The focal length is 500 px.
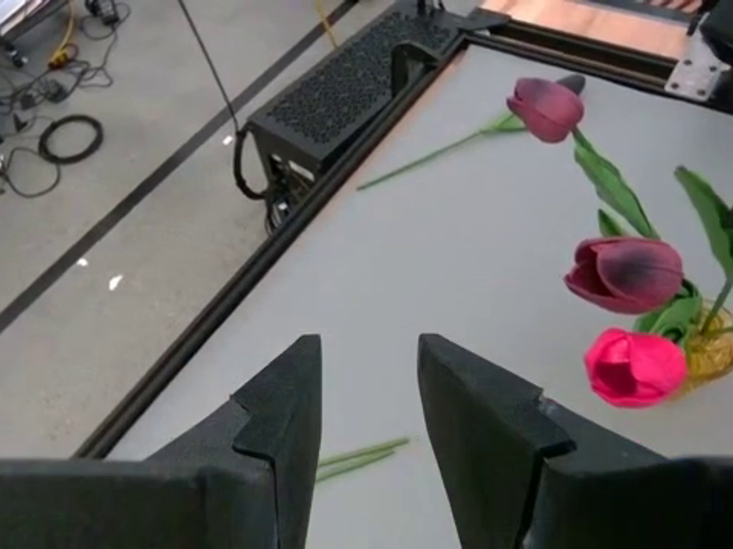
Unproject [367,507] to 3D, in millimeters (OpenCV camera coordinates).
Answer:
(0, 204, 432)

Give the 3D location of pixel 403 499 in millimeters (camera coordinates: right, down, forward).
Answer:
(32, 197, 434)

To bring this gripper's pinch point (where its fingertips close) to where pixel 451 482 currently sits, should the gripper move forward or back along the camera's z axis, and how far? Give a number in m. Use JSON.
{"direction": "back", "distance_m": 0.018}

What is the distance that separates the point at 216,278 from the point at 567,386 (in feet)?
4.286

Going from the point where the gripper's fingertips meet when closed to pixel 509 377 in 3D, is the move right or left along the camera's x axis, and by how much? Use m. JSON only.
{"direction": "right", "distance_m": 0.024}

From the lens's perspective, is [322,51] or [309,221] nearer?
[309,221]

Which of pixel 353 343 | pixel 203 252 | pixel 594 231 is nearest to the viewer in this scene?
pixel 353 343

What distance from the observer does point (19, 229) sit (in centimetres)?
176.8

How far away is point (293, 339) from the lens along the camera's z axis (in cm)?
52.2

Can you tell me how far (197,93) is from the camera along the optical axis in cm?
213.7

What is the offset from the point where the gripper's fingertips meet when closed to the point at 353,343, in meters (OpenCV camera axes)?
(-0.015, 0.052, 0.406)

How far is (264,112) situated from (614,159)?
79.8 centimetres

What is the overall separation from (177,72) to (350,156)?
1.977 metres

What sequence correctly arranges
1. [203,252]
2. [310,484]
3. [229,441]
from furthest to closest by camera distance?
[203,252] → [310,484] → [229,441]

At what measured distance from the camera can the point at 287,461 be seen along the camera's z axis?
0.223 ft

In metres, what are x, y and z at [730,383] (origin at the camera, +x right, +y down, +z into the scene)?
(0.331, 0.100, 0.477)

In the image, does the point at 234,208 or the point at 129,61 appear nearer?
the point at 234,208

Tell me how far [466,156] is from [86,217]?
164.1 cm

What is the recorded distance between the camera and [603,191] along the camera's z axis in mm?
329

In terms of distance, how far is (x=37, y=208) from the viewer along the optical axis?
1822 mm

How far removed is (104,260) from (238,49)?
49.09 inches

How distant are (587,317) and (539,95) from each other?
11.09 inches

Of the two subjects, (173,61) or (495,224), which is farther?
(173,61)

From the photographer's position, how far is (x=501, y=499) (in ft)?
0.233

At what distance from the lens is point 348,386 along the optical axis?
0.491m

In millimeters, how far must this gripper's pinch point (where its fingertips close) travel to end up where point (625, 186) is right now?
288

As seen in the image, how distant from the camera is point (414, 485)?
440 mm
